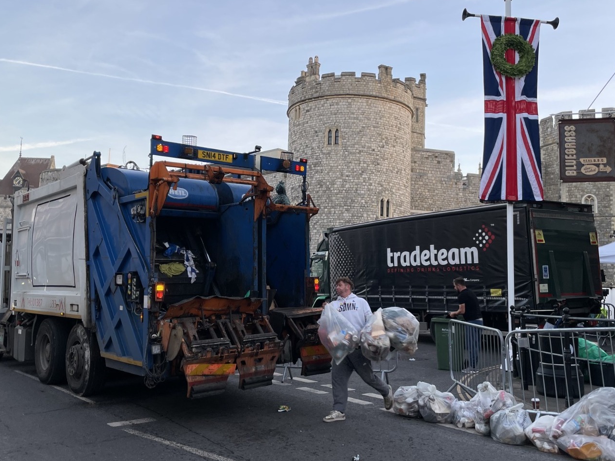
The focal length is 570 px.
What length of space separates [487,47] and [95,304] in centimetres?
807

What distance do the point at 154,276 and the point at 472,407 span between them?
12.6 feet

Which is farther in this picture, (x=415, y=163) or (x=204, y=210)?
(x=415, y=163)

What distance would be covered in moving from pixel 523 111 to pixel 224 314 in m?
6.99

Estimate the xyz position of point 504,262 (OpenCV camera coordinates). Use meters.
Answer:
(4.34, 0.70, 12.70)

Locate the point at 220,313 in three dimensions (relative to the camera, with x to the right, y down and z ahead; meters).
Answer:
(-1.02, 0.98, 6.78)

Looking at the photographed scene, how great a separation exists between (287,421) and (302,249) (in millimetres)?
2521

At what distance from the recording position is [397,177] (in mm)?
39654

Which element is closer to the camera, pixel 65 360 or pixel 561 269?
pixel 65 360

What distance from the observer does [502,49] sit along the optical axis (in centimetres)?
1044

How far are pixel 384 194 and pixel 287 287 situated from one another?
31149 mm

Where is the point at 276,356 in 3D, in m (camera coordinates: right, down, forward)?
(-0.37, 1.49, 6.80)

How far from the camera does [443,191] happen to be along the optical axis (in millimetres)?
45321

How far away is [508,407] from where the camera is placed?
20.6ft

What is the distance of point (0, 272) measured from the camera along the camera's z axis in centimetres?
1116

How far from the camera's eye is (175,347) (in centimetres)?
622

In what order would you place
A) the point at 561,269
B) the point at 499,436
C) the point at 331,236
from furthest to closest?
the point at 331,236 > the point at 561,269 > the point at 499,436

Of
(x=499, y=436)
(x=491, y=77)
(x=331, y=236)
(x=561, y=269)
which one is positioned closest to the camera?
(x=499, y=436)

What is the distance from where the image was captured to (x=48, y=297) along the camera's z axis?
8.65 metres

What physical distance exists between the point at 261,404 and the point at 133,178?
333cm

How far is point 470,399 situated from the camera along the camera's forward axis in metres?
6.97

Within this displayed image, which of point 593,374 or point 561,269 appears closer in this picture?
point 593,374

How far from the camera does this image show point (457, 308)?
13.7 metres
